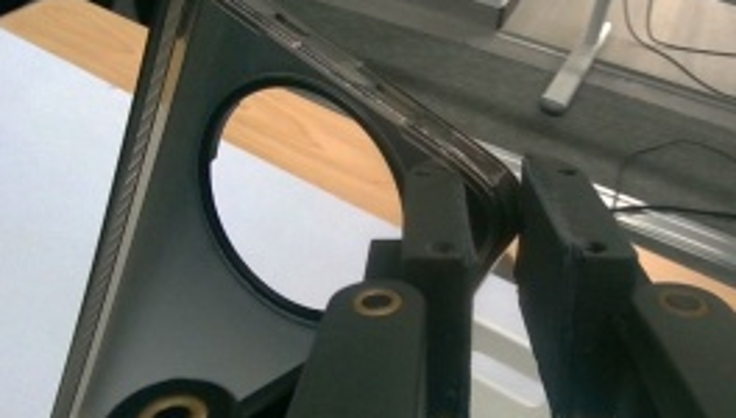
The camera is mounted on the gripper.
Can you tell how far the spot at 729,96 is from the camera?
roughly 160.3cm
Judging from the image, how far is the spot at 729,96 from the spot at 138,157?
roughly 184.9cm
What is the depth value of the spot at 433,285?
roughly 7.6cm
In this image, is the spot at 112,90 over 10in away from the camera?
yep
